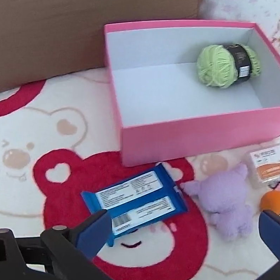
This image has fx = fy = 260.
The purple plush toy near (x=228, y=202) or the surface at (x=175, y=24): which one is nearer the camera?
1. the surface at (x=175, y=24)
2. the purple plush toy near (x=228, y=202)
2. the purple plush toy near (x=228, y=202)
The surface at (x=253, y=104) or the pink box near (x=209, y=135): which one is nearer the camera?
1. the surface at (x=253, y=104)
2. the pink box near (x=209, y=135)
2. the pink box near (x=209, y=135)
The surface at (x=29, y=137) or the surface at (x=170, y=68): which one is nearer the camera?
1. the surface at (x=170, y=68)
2. the surface at (x=29, y=137)
2. the surface at (x=29, y=137)
The surface at (x=159, y=256) or the surface at (x=146, y=96): which one is nearer the camera?
1. the surface at (x=146, y=96)
2. the surface at (x=159, y=256)
2. the surface at (x=159, y=256)
Compute the depth of the surface at (x=49, y=109) in camera coordinates.
1. 93cm
2. 199cm
3. 20cm
4. 44cm
4. 44cm
